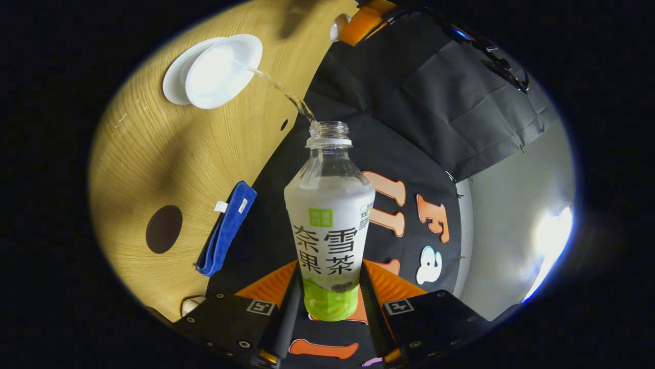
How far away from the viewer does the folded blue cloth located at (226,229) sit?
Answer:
About 38.6 centimetres.
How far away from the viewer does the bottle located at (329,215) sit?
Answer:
About 8.3 centimetres.
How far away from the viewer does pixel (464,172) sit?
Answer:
About 100.1 centimetres.
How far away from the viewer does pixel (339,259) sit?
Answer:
About 9.5 centimetres.
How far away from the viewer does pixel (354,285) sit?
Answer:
About 11.1 centimetres.
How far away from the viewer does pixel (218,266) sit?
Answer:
About 33.3 centimetres.
